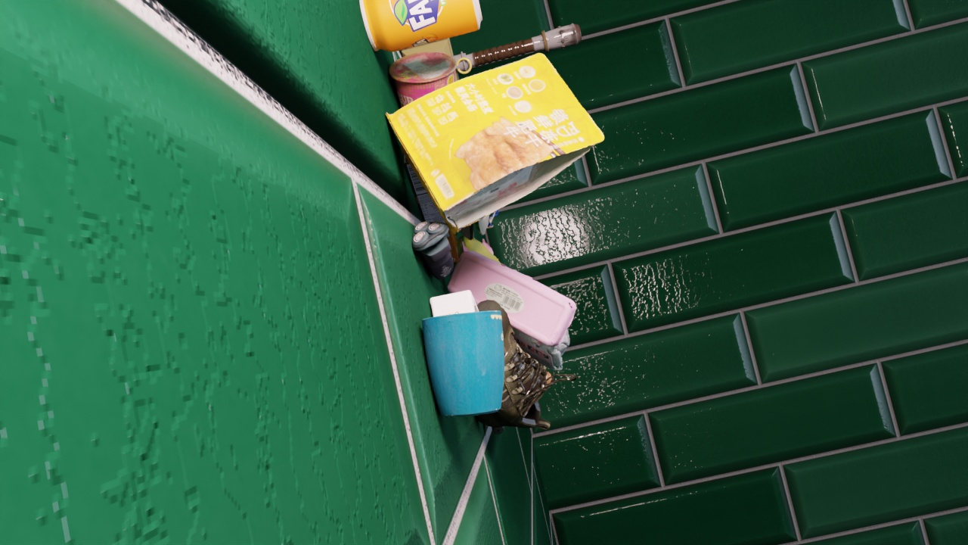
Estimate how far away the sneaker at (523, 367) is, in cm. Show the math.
Edges: (493, 300), (493, 428)
True size parallel to the image plane: about 18.2 cm
Apparent size = 428 - 300 = 128 px
Focal length: about 690 px
Distance from the camera = focal length * true size / apparent size = 690 * 18.2 / 128 = 98.1 cm
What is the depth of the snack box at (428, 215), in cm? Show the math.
Edges: (405, 155), (456, 262)
True size parallel to the image plane: about 17.2 cm
Apparent size = sqrt((456 - 405)^2 + (262 - 155)^2) = 119 px
Distance from the camera = focal length * true size / apparent size = 690 * 17.2 / 119 = 99.7 cm
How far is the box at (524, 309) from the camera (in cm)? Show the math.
Edges: (451, 274), (569, 338)
True size parallel to the image plane: about 20.0 cm
Apparent size = sqrt((569 - 451)^2 + (338 - 274)^2) = 134 px
Distance from the camera = focal length * true size / apparent size = 690 * 20.0 / 134 = 103.0 cm
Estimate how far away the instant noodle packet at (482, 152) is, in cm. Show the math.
Edges: (418, 177), (571, 90)
True size parallel to the image plane: about 21.8 cm
Apparent size = sqrt((571 - 418)^2 + (177 - 90)^2) = 176 px
Distance from the camera = focal length * true size / apparent size = 690 * 21.8 / 176 = 85.5 cm
